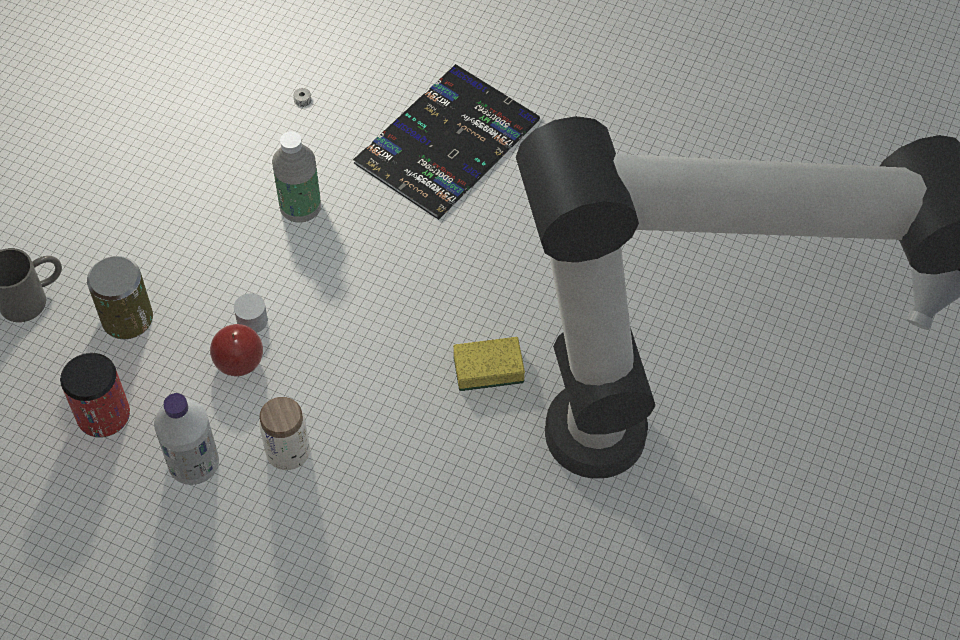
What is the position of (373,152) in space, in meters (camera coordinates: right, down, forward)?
(-0.163, -0.257, 2.437)

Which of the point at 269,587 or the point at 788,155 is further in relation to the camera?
the point at 788,155

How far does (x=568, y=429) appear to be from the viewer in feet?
7.067

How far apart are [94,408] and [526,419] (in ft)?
1.913

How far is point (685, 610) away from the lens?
2053 mm

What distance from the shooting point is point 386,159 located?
2.430 metres

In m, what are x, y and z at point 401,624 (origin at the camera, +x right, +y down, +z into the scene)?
(-0.101, 0.390, 2.040)

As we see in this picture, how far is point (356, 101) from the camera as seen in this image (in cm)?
250.4

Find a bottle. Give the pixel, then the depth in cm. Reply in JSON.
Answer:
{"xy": [296, 179], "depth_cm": 228.9}

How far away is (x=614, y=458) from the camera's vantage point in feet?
6.991

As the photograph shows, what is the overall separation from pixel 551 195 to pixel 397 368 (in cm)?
65.8

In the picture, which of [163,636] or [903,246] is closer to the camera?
[903,246]

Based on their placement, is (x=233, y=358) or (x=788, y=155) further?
(x=788, y=155)

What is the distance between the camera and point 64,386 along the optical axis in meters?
2.098

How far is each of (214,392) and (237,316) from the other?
113 millimetres

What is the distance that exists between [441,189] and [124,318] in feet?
1.682

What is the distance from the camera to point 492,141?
2.451 m

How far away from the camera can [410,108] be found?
2.485 metres
